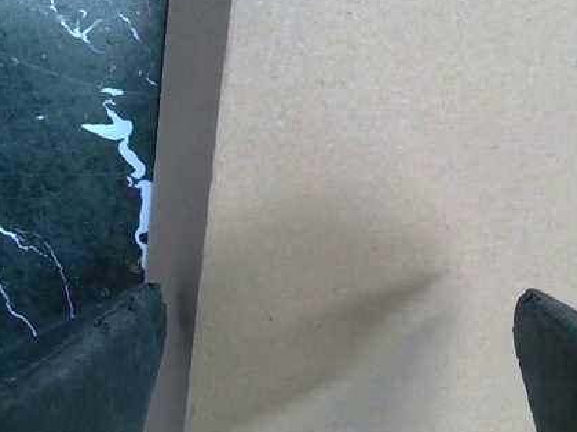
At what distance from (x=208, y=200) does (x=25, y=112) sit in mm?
72

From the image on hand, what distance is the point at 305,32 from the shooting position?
13.3 cm

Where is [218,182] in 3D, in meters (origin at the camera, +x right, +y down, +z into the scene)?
(-0.015, -0.007, 0.134)

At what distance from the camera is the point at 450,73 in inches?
6.03

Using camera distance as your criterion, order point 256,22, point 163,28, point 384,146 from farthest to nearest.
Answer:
point 163,28 → point 384,146 → point 256,22

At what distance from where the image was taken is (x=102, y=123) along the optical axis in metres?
0.18

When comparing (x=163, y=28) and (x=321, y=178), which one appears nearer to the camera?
(x=321, y=178)

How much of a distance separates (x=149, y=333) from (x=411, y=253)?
0.233ft

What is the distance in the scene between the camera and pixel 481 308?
0.18 m

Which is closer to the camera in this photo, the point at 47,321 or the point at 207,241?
the point at 207,241

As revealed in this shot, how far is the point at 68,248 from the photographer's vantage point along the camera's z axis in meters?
0.19

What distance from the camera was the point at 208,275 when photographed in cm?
13.8

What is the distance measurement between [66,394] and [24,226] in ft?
0.30

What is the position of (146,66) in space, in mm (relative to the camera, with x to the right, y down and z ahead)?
(-41, -44, 182)

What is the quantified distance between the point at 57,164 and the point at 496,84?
5.00 inches

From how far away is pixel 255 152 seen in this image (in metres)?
0.14

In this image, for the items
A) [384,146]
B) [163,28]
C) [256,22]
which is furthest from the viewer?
[163,28]

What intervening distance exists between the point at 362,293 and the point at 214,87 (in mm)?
66

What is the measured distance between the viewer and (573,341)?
106mm

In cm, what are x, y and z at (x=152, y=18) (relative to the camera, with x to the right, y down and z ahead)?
(-3.9, -5.7, 17.9)

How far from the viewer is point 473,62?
155 mm

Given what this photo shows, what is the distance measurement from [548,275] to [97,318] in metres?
0.14

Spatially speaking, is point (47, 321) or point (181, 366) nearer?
point (181, 366)
